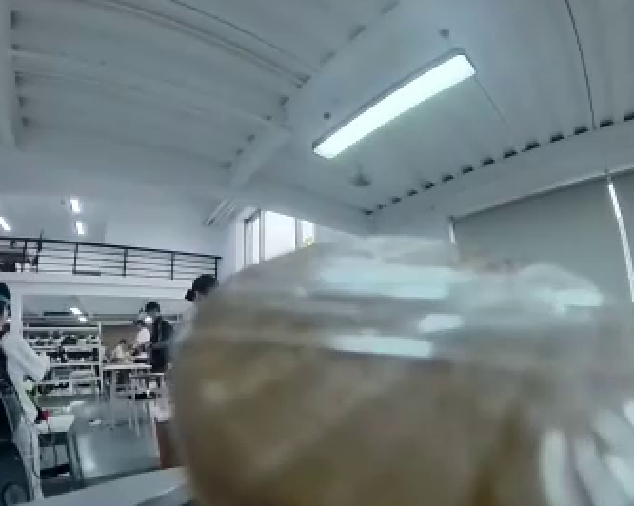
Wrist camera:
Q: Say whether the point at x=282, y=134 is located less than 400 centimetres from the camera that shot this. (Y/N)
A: Y
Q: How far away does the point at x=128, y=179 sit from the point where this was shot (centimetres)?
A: about 238.8 centimetres
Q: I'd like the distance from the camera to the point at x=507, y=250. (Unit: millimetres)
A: about 2655 millimetres
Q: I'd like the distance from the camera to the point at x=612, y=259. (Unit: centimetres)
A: about 179.6 centimetres
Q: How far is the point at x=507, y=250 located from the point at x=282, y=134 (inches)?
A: about 96.3 inches
